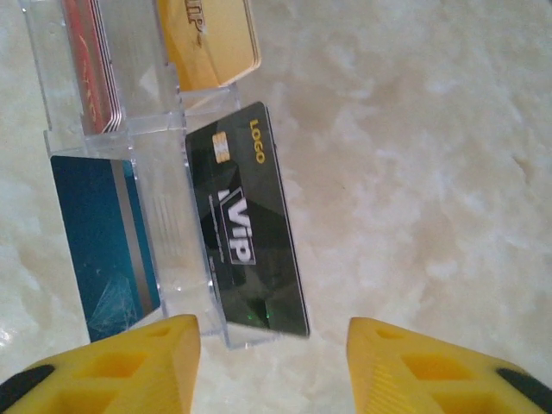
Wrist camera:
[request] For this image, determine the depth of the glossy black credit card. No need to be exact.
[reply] 13 cm
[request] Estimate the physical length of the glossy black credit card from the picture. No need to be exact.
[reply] 8 cm
